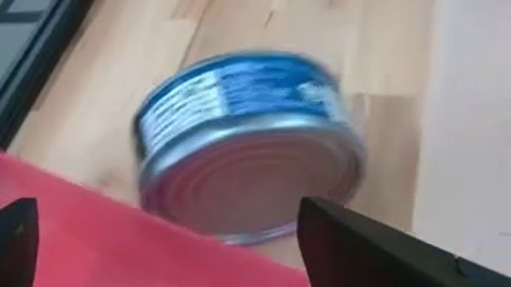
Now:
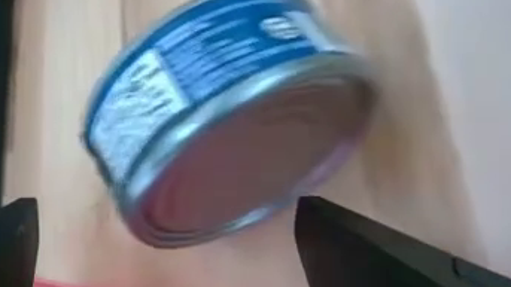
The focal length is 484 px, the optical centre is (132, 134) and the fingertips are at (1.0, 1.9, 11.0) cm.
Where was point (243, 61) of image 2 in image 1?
[279, 101]
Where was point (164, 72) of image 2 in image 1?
[217, 88]
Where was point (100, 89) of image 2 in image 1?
[163, 87]
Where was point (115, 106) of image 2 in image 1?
[170, 101]
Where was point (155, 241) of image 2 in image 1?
[159, 216]
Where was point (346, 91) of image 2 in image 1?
[343, 163]
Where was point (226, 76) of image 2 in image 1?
[263, 105]
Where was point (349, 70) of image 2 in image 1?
[351, 146]
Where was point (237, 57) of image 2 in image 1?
[276, 96]
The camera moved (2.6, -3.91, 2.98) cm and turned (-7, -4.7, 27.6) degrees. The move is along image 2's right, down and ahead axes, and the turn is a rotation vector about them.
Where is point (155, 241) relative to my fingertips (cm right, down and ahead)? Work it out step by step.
Same point in image 1: (159, 216)
Lens distortion: small
Corrected for the turn = (159, 216) rotated by (7, 4.7, -27.6) degrees = (218, 128)
Parallax in y = 128 - 241 = -113 px
Pixels from centre = 128 - 134 = -6 px
Depth = (focal length · move down - pixels from centre · move ahead) / parallax = (484 · (-3.91) - (-6) · 2.98) / (-113) = (-1892.44 - (-17.88)) / (-113) = -1874.56 / (-113) = 16.6 cm
Right of the camera = (x - centre x) · depth / focal length = (155 - 132) · 16.6 / 484 = 0.8 cm
Down from the camera = (y - centre y) · depth / focal length = (241 - 134) · 16.6 / 484 = 3.7 cm
From the fingertips = (right, down, depth) - fingertips = (0.8, 3.7, 16.6) - (1.0, 1.9, 11.0) = (-0.2, 1.8, 5.6) cm
Would the fingertips close on that exact spot? no
